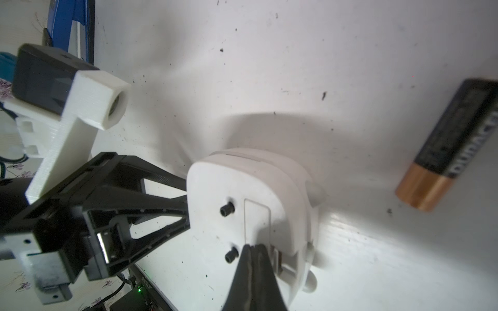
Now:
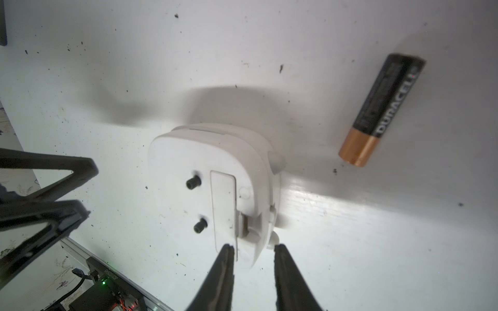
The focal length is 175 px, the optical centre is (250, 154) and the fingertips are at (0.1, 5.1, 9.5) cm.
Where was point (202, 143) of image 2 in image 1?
[238, 170]
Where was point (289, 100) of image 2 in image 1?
[333, 128]
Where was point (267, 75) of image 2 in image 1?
[308, 102]
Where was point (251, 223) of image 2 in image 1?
[286, 260]
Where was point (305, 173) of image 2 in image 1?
[350, 209]
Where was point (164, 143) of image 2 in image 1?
[201, 168]
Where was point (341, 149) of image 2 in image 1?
[399, 187]
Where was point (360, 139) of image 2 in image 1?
[426, 178]
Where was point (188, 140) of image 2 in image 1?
[224, 166]
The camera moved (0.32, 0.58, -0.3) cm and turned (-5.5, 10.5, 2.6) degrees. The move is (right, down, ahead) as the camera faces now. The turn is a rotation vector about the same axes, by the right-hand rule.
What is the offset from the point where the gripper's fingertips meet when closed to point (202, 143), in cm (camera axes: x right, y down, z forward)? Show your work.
Same point in image 1: (238, 170)
Lens distortion: small, but non-square pixels can throw off triangulation
Depth by eye: about 9.6 cm
Right of the camera = (x - centre x) * depth / focal length = (202 - 250) * 9.6 / 175 = -2.6 cm
Down from the camera = (y - centre y) * depth / focal length = (143 - 154) * 9.6 / 175 = -0.6 cm
From the fingertips = (right, down, depth) - fingertips = (-2.6, -0.6, 9.6) - (0.1, 5.1, 9.5) = (-2.7, -5.7, 0.1) cm
Between the fingers? no
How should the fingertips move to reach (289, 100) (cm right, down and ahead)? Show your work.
Same point in image 1: (333, 128)
Lens distortion: small, but non-square pixels can throw off triangulation
Depth by eye: about 10.6 cm
Right of the camera: about 2.4 cm
Down from the camera: about -3.0 cm
From the fingertips = (right, down, depth) - fingertips = (2.4, -3.0, 10.6) - (0.1, 5.1, 9.5) = (2.3, -8.1, 1.1) cm
Between the fingers? no
